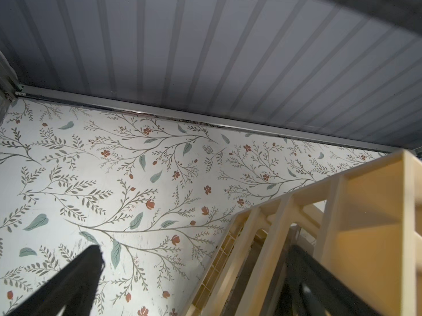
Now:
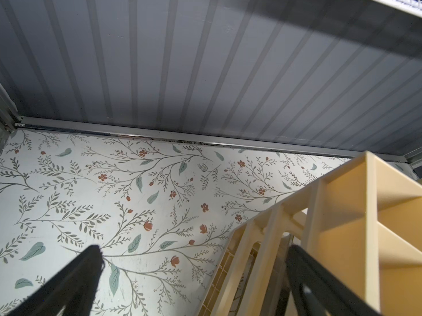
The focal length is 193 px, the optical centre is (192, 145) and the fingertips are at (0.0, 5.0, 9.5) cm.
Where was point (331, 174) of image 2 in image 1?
[355, 171]
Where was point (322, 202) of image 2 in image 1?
[342, 199]
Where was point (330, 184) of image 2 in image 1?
[352, 181]
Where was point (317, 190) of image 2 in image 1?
[337, 187]
